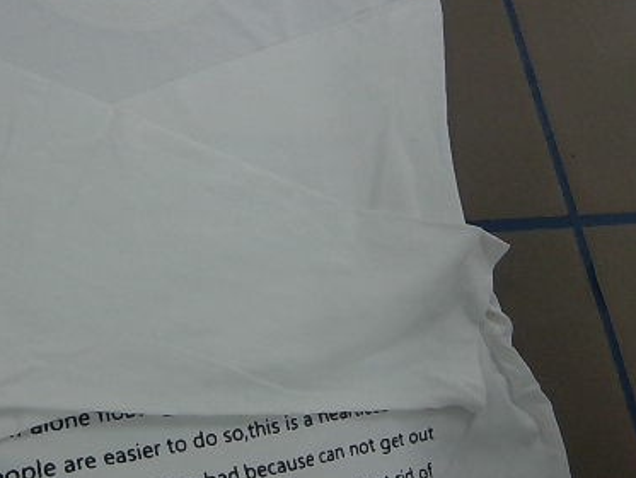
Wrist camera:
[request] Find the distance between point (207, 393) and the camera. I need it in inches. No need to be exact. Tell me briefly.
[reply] The distance between the lens and point (207, 393) is 18 inches.
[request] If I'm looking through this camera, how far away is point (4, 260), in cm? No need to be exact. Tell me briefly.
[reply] The distance between the lens and point (4, 260) is 41 centimeters.
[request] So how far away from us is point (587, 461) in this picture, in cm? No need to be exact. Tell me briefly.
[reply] Along the camera's viewing axis, point (587, 461) is 59 centimeters out.
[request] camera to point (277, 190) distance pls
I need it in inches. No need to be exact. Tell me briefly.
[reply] Along the camera's viewing axis, point (277, 190) is 20 inches out.
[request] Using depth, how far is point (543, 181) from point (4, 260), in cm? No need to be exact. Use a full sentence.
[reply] The segment joining point (543, 181) and point (4, 260) has a length of 43 centimeters.
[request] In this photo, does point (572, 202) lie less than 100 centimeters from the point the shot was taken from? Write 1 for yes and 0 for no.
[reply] 1
